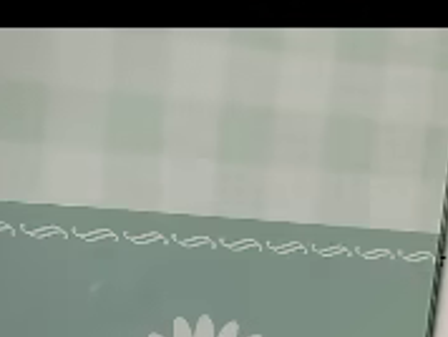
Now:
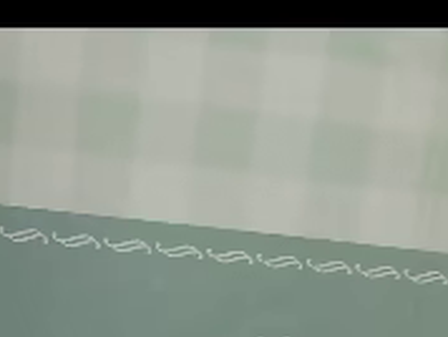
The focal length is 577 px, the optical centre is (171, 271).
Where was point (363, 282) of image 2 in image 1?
[274, 258]
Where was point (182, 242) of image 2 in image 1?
[98, 226]
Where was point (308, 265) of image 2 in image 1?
[221, 244]
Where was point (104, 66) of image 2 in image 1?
[11, 54]
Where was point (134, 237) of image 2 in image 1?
[50, 223]
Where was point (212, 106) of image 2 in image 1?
[120, 93]
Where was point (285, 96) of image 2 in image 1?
[190, 82]
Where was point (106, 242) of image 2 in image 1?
[22, 229]
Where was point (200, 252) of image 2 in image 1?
[116, 235]
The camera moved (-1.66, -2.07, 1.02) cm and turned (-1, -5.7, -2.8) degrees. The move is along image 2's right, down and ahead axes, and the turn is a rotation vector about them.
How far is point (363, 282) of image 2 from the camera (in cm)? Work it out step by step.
Same point in image 1: (274, 258)
Lens distortion: small
Corrected for the turn = (274, 258) rotated by (1, 5.7, 2.8) degrees = (335, 254)
Shift in x = 335 - 363 = -28 px
Pixels from centre = 335 - 171 = 164 px
Depth = (focal length * move right - pixels from centre * move ahead) / shift = (577 * (-1.66) - 164 * 1.02) / (-28) = (-957.82 - 167.28) / (-28) = -1125.1 / (-28) = 40.2 cm
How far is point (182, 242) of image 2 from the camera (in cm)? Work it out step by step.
Same point in image 1: (98, 226)
Lens distortion: small
Corrected for the turn = (98, 226) rotated by (1, 5.7, 2.8) degrees = (158, 214)
Shift in y = 214 - 242 = -28 px
Pixels from centre = 214 - 271 = -57 px
Depth = (focal length * move down - pixels from centre * move ahead) / shift = (577 * (-2.07) - (-57) * 1.02) / (-28) = (-1194.39 - (-58.14)) / (-28) = -1136.25 / (-28) = 40.6 cm
